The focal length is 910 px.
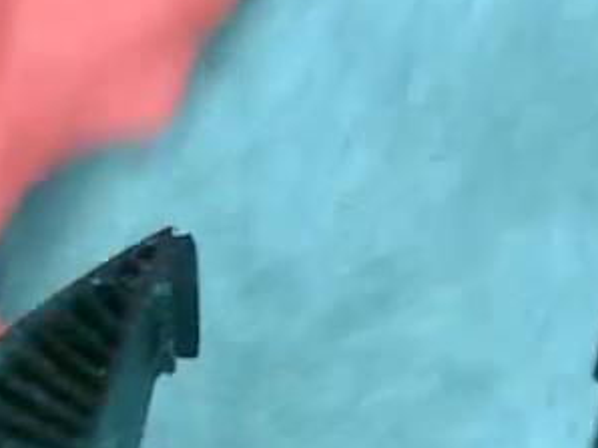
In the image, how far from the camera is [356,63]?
24.9 centimetres

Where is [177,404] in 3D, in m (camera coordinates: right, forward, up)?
(-0.037, 0.280, -0.054)

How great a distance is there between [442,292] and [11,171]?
5.33 inches

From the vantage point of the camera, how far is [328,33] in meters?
0.243

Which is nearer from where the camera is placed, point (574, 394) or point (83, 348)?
point (83, 348)

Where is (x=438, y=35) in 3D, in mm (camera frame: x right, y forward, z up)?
(39, 251, 52)

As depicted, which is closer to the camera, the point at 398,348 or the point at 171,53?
the point at 171,53

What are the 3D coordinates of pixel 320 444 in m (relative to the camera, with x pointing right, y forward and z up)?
(0.006, 0.300, -0.070)

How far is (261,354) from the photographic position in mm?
280

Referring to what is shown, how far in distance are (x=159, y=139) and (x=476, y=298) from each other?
115 mm

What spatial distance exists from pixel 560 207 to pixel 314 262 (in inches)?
3.14

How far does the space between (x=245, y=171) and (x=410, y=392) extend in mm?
97

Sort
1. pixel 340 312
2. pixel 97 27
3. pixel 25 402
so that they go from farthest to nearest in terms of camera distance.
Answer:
pixel 340 312, pixel 97 27, pixel 25 402

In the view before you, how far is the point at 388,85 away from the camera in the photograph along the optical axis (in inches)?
10.00

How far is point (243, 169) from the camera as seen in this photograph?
0.253 metres

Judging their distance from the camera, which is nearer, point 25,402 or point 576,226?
point 25,402

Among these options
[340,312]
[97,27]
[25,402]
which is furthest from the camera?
[340,312]

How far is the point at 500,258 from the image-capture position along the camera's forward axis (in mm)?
289

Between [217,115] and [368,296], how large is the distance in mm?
76

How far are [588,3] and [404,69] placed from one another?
0.057 meters

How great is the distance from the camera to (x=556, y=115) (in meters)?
0.273

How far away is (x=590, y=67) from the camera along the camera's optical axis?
26.9 centimetres

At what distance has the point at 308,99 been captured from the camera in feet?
0.818
